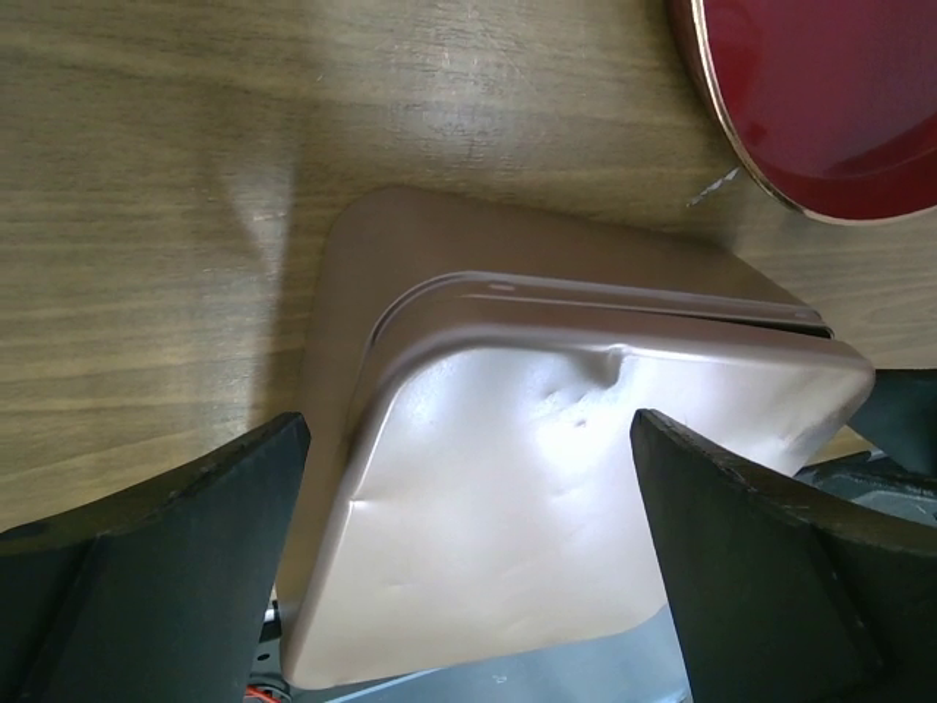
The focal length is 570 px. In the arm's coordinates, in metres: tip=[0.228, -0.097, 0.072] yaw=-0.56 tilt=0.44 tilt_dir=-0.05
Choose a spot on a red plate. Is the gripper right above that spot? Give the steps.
Red plate: at (817, 88)
Going straight down, the gripper lands at: (466, 416)
Error right in the image ~ 0.163 m
Error up in the image ~ 0.052 m
Image right, in the arm's axes = (cos(yaw), sin(yaw)) = (cos(-0.56), sin(-0.56)) = (0.847, -0.531)
Image up, in the arm's axes = (-sin(yaw), cos(yaw)) = (0.531, 0.847)
Move = error right * image right + error up * image up = 0.163 * (0.847, -0.531) + 0.052 * (0.531, 0.847) = (0.166, -0.043) m
New position = tip + move = (0.228, -0.097) + (0.166, -0.043) = (0.394, -0.140) m
Distance to move = sqrt(0.166**2 + (-0.043)**2) = 0.171 m
Lined up (within 0.02 m)? 0.171 >= 0.02, so no
